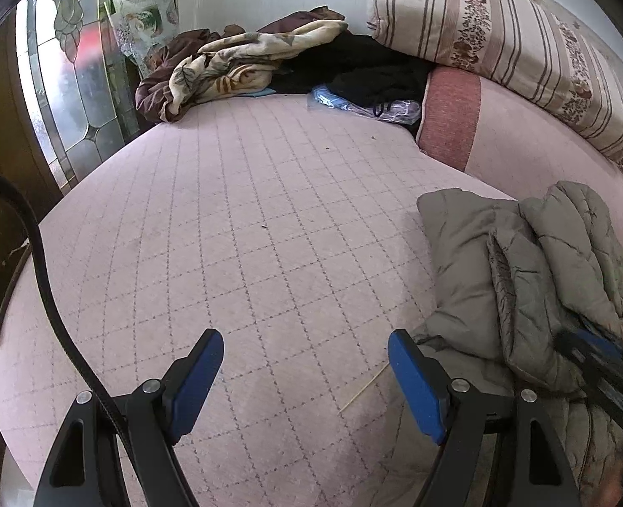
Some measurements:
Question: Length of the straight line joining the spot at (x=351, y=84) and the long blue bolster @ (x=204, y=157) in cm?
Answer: I can't answer that: there isn't a long blue bolster in the photo.

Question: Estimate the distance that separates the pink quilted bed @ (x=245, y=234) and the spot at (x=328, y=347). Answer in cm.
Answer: About 13.6 cm.

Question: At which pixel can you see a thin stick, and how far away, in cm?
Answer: (x=362, y=390), 16.4 cm

